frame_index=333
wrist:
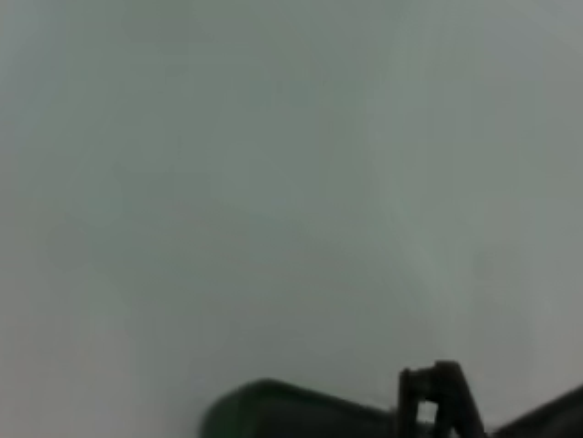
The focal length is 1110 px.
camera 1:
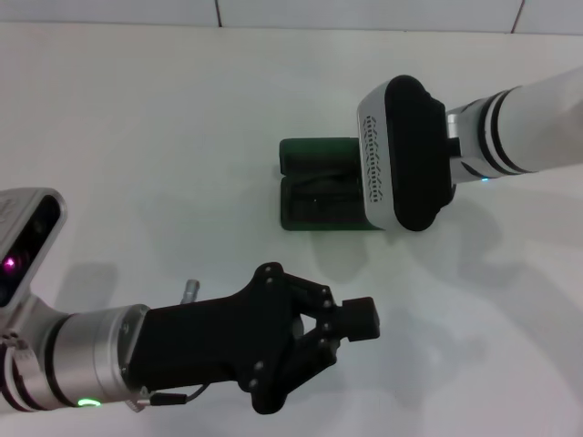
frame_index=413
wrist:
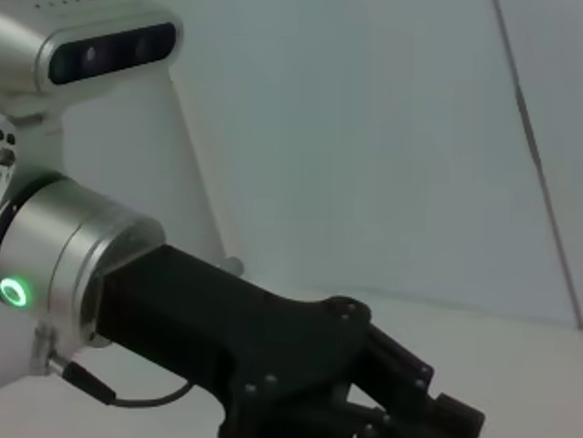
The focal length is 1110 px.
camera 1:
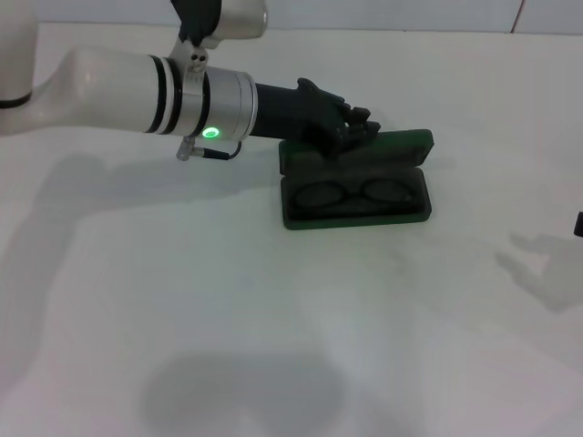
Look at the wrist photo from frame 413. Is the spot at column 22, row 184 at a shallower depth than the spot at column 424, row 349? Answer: Yes
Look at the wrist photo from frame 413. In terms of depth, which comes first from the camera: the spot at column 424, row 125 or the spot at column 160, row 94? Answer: The spot at column 424, row 125
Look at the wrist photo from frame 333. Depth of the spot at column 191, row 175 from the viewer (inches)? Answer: About 9.6 inches
